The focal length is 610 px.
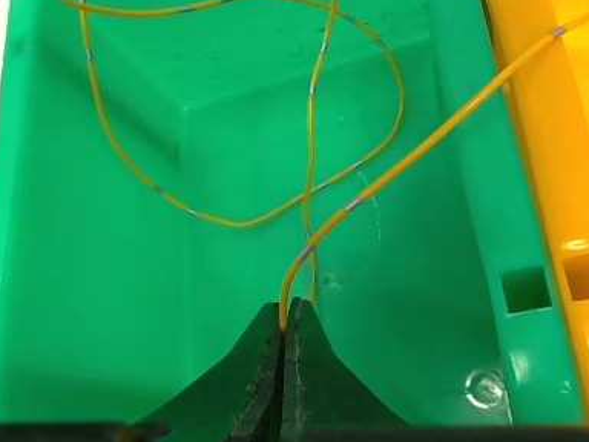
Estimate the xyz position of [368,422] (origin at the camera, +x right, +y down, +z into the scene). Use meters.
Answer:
(0.009, 0.026, 0.076)

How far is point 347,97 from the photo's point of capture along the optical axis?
0.686ft

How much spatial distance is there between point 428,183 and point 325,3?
2.48 inches

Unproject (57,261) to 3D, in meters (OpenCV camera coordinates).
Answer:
(-0.058, 0.010, 0.151)

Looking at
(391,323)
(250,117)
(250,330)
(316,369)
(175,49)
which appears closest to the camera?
(316,369)

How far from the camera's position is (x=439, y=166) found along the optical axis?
18.8 centimetres

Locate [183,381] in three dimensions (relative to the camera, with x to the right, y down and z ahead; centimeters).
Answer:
(-3.5, 5.1, 19.0)

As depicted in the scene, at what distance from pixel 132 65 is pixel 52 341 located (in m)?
0.10

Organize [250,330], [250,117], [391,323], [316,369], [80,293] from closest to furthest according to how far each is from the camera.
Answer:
[316,369], [250,330], [80,293], [391,323], [250,117]

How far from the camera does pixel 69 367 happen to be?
5.77 inches

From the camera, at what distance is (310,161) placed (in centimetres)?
20.2

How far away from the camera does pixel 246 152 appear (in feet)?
0.71

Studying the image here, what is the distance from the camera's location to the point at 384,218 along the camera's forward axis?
0.617 feet

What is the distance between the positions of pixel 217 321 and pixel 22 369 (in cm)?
7.2

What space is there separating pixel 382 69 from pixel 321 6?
0.115ft

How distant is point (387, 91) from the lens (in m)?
0.20

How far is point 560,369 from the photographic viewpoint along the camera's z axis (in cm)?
8.7

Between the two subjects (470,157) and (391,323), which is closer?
(470,157)

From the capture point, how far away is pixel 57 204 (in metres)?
0.15

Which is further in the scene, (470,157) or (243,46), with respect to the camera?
(243,46)

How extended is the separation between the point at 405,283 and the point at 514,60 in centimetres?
8.7

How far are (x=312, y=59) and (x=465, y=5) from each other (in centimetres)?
10.2

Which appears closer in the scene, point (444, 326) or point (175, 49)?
point (444, 326)
